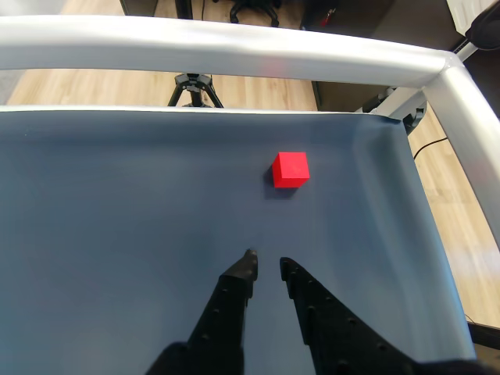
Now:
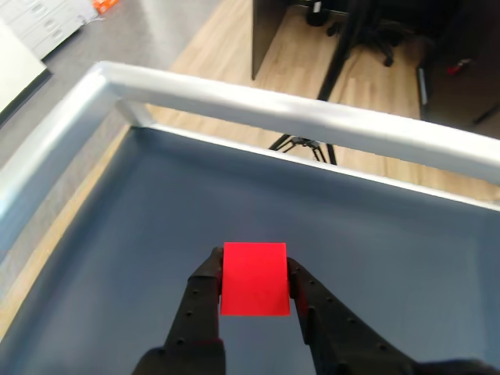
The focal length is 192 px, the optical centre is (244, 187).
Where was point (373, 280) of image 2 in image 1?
[231, 207]
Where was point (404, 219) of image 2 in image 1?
[253, 136]
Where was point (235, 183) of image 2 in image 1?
[48, 151]
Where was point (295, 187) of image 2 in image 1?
[129, 135]
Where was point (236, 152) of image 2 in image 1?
[43, 114]
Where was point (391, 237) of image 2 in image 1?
[243, 159]
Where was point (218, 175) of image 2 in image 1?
[23, 148]
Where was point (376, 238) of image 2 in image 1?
[229, 164]
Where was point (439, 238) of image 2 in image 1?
[289, 145]
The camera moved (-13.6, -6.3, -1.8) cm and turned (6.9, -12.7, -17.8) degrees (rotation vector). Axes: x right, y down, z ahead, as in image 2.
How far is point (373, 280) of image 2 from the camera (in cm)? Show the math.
Match in image 1: (231, 207)
Lens distortion: small
Corrected for the turn = (231, 207) rotated by (-6.9, 12.7, 17.8) degrees = (264, 232)
Disparity in x = 264 - 373 = -109 px
Pixels from centre = 264 - 244 = 20 px
Depth = (focal length · move right - pixels from centre · move ahead) / disparity = (192 · (-13.6) - 20 · (-1.8)) / (-109) = (-2611.2 - (-36)) / (-109) = -2575.2 / (-109) = 23.6 cm
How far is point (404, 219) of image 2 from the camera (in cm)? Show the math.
Match in image 1: (253, 136)
Lens distortion: small
Corrected for the turn = (253, 136) rotated by (-6.9, 12.7, 17.8) degrees = (308, 170)
Disparity in x = 308 - 404 = -96 px
Pixels from centre = 308 - 244 = 64 px
Depth = (focal length · move right - pixels from centre · move ahead) / disparity = (192 · (-13.6) - 64 · (-1.8)) / (-96) = (-2611.2 - (-115.2)) / (-96) = -2496 / (-96) = 26.0 cm
